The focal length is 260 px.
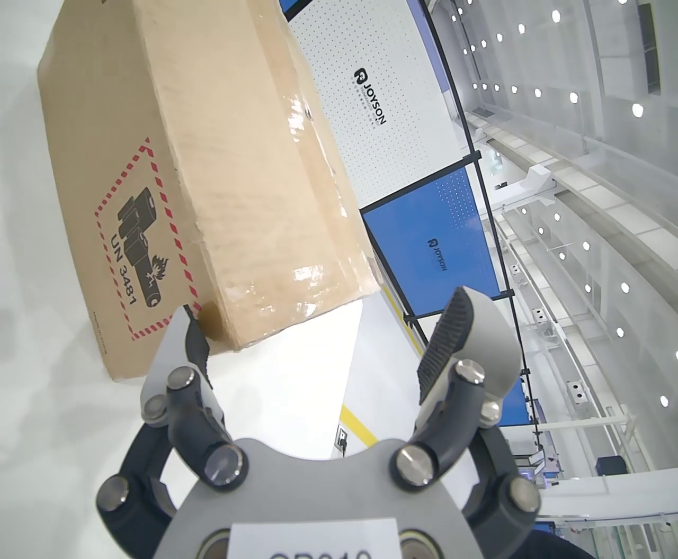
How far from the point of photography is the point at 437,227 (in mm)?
2535

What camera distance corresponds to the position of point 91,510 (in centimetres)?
16.4

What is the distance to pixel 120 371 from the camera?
0.198 m

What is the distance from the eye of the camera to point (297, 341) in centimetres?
40.8

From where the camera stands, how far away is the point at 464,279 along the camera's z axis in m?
2.819

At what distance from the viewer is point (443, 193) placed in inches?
91.36

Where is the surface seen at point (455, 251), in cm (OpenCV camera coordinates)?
(128.6, -28.7, 264.2)

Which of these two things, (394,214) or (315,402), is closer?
(315,402)

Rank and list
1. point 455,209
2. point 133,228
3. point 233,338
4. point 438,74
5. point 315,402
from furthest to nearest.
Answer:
point 455,209 > point 438,74 > point 315,402 > point 133,228 > point 233,338

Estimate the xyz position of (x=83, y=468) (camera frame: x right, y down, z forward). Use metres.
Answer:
(-0.180, 0.136, 0.172)

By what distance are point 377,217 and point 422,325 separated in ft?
5.395

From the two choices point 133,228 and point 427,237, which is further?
point 427,237

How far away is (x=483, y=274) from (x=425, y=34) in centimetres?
220.6

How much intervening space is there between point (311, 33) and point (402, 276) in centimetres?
237.4

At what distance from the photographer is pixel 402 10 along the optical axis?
1.584 m

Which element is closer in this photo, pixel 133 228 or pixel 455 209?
pixel 133 228

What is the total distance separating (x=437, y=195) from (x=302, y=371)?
2380 millimetres

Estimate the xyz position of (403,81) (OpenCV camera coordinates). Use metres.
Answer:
(0.544, -1.497, 1.852)

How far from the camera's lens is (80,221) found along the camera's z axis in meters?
0.194

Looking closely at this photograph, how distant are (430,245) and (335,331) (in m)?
2.441

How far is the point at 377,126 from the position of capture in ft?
6.864

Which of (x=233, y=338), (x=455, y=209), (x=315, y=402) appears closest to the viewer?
(x=233, y=338)

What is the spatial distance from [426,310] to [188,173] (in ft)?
11.080
